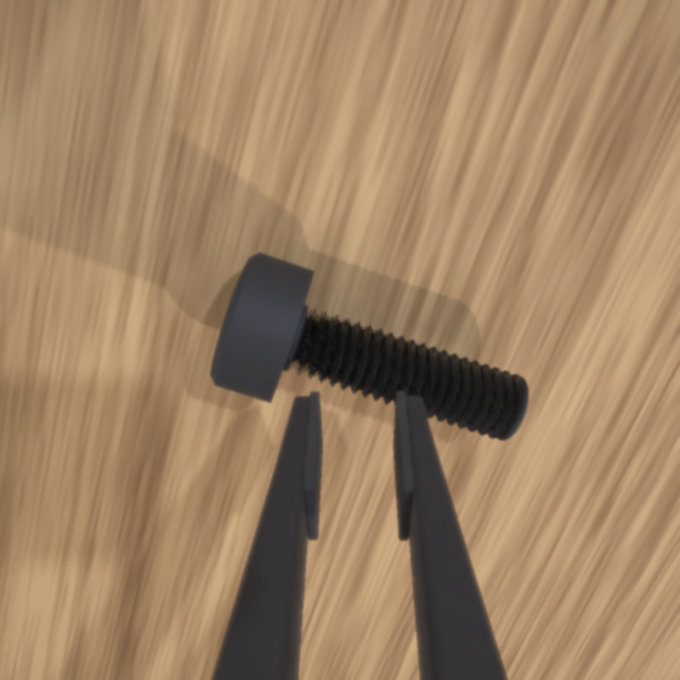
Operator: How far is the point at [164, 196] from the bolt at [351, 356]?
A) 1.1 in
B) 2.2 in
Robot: B)
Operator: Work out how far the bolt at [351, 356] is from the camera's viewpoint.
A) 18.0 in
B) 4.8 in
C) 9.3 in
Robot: B)
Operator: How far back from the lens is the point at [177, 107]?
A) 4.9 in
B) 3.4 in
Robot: A)
